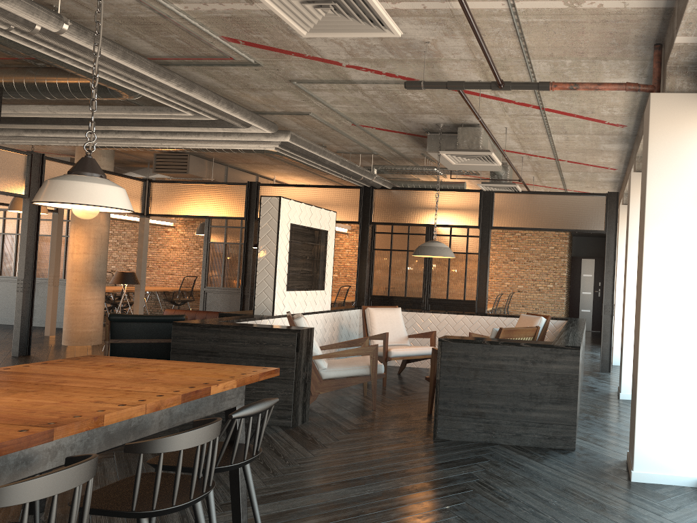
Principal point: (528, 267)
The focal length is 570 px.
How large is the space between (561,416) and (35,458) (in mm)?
3338

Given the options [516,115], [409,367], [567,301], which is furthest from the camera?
[567,301]

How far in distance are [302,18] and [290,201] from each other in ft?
11.6

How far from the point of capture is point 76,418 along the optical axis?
1922mm

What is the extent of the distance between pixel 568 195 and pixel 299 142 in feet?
13.3

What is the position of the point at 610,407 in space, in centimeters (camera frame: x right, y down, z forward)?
(90, 152, 614)

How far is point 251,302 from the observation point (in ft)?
30.7

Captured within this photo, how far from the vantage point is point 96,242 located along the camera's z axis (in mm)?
8853

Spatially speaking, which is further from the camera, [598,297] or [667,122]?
[598,297]

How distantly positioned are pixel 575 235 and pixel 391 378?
928cm

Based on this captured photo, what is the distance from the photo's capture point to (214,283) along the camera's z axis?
34.6 ft

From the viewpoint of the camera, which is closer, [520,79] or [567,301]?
[520,79]

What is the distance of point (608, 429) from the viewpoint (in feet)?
17.1

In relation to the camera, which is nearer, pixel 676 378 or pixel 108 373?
pixel 108 373

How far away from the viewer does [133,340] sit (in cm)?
594

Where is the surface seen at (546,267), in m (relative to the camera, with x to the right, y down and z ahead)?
(0.45, 0.02, 13.58)

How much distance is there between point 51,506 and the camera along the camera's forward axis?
1.59 m

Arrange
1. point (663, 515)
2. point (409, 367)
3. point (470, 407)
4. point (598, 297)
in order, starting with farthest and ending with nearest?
point (598, 297), point (409, 367), point (470, 407), point (663, 515)

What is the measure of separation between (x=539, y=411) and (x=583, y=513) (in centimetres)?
132

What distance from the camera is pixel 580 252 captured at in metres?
16.1

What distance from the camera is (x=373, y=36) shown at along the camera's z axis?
130 inches

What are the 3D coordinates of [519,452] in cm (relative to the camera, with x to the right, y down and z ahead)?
(-6, 143, 438)

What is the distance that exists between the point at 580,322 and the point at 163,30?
5.23m
